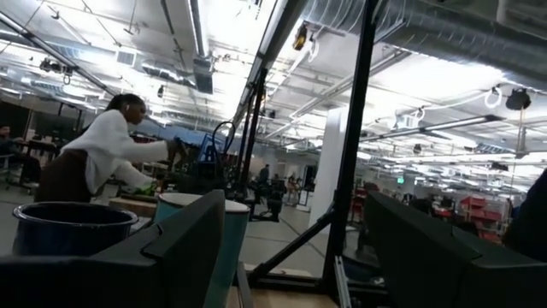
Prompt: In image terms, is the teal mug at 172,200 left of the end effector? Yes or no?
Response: yes

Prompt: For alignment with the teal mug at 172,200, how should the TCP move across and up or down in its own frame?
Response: left: 11.0 centimetres, then down: 7.6 centimetres

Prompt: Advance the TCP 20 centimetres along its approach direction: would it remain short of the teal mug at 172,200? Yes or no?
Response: no

